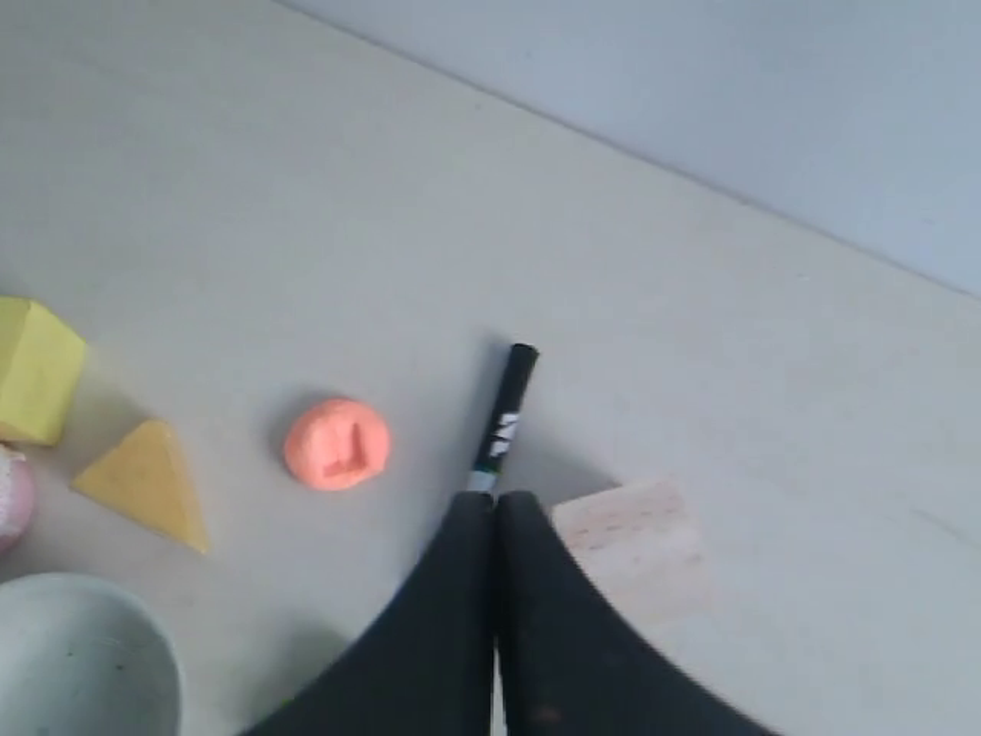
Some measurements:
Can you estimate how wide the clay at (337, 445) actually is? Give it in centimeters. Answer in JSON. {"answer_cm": 5.7}
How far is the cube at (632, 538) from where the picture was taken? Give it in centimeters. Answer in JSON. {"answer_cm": 34.7}
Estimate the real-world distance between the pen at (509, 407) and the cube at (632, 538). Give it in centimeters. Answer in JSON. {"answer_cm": 9.9}
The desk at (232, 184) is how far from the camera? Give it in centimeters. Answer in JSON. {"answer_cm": 47.1}
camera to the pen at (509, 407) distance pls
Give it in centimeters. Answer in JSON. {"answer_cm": 41.0}
